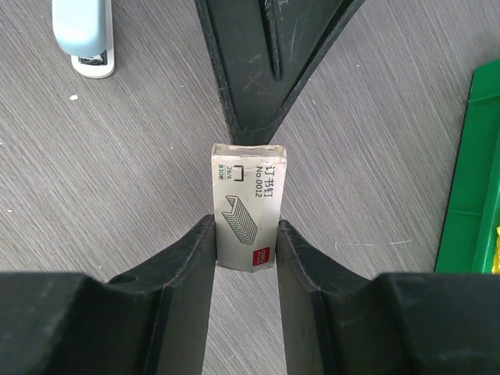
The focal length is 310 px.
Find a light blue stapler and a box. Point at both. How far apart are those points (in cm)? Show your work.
Light blue stapler: at (82, 23), depth ≈ 18.5 cm
Box: at (247, 173), depth ≈ 12.2 cm
Difference across the image ≈ 13.9 cm
Depth difference = 18.5 - 12.2 = 6.3 cm
Total distance = sqrt(difference across the image^2 + depth difference^2) = sqrt(13.9^2 + 6.3^2) = 15.3 cm
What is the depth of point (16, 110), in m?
0.223
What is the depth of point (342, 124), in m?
0.303
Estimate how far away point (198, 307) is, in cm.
9.5
